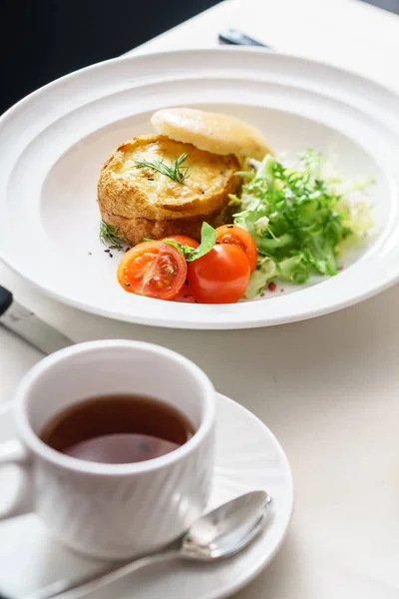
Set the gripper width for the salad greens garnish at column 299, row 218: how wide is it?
The salad greens garnish at column 299, row 218: about 75 mm.

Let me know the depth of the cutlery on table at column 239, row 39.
It's about 873 mm away.

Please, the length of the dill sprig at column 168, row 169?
close to 33 mm

